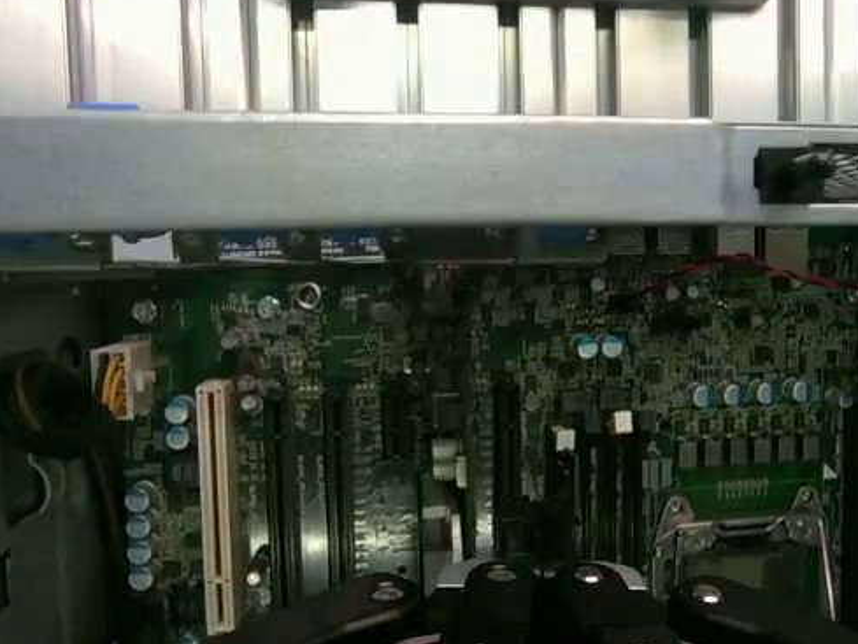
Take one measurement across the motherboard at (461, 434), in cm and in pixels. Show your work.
Real span ≈ 27.6 cm
Opposite edges: (125, 453), (849, 414)
Span in the image = sqrt((849 - 125)^2 + (453 - 414)^2) = 725 px
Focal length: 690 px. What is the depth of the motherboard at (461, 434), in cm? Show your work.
Depth = focal length * real span / span in the image = 690 * 27.6 / 725 = 26.3 cm
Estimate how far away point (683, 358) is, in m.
0.270
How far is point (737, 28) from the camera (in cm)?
28.8
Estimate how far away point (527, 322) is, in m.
0.260
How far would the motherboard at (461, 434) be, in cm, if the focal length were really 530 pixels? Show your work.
Depth = focal length * real span / span in the image = 530 * 27.6 / 725 = 20.2 cm
